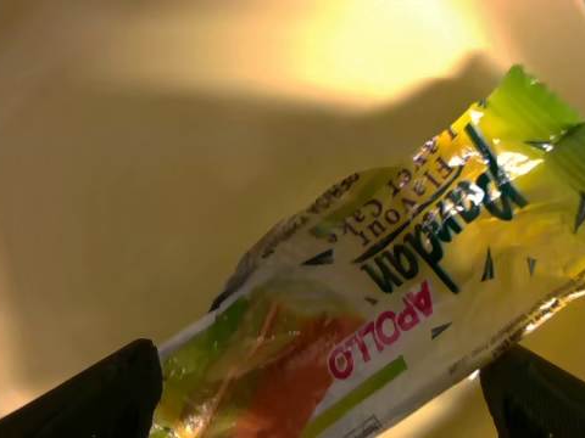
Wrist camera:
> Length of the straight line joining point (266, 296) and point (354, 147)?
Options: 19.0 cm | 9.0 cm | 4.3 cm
4.3 cm
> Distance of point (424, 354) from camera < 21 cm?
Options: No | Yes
Yes
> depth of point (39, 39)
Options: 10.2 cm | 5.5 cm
10.2 cm
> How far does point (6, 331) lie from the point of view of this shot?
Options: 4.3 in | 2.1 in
4.3 in
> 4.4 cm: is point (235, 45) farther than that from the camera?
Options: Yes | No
Yes
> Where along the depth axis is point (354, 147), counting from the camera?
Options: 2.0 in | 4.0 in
4.0 in
